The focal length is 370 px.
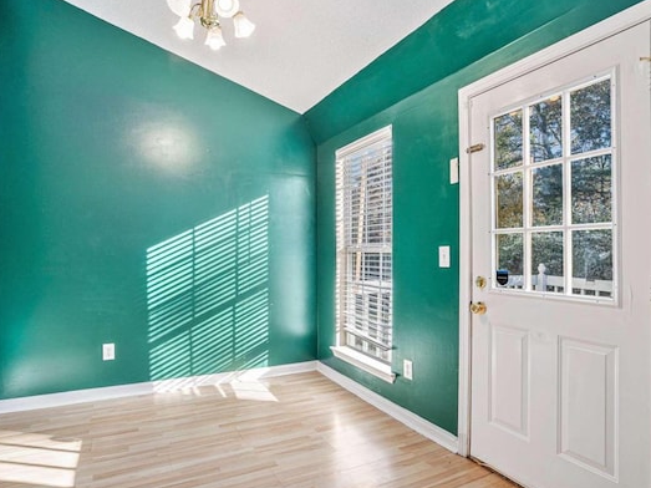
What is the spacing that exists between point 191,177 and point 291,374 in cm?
203

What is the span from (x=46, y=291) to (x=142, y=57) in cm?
200

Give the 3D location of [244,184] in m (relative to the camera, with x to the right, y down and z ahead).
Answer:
(-0.74, -0.54, 3.35)

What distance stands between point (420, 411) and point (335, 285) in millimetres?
1310

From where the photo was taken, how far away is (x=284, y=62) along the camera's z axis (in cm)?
291

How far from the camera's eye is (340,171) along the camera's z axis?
342cm

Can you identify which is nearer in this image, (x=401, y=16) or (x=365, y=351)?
(x=401, y=16)

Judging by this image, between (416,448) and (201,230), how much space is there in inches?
89.5

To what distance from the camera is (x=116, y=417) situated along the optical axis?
2532mm

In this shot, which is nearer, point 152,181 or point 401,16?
point 401,16

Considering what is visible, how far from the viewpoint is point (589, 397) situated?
165cm

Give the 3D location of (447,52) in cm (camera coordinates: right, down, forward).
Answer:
(69, -110, 220)

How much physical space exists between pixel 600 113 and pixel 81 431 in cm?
329

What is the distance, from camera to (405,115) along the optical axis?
2.62 meters

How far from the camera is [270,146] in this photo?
3.48 m

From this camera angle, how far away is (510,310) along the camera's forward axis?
77.6 inches

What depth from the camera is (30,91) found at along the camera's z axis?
2619mm

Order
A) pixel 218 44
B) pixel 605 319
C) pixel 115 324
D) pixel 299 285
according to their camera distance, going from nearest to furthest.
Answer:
pixel 605 319 < pixel 218 44 < pixel 115 324 < pixel 299 285

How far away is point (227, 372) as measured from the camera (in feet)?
10.7

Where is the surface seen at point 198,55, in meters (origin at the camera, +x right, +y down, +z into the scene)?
(-1.06, -1.57, 3.04)

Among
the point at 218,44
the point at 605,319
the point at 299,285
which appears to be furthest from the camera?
the point at 299,285

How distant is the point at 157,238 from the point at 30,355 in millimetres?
1235
